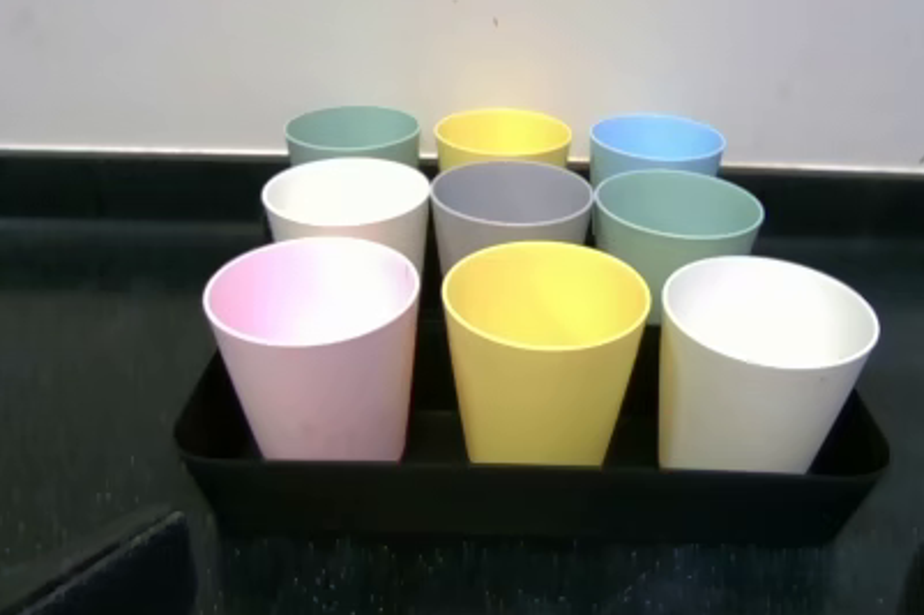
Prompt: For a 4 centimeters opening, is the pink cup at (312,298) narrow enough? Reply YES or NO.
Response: NO

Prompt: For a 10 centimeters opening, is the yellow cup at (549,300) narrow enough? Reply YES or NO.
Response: YES

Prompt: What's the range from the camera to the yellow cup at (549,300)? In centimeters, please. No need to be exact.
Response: About 30 centimeters.

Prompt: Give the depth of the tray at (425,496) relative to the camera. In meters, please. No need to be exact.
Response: It's 0.27 meters away.

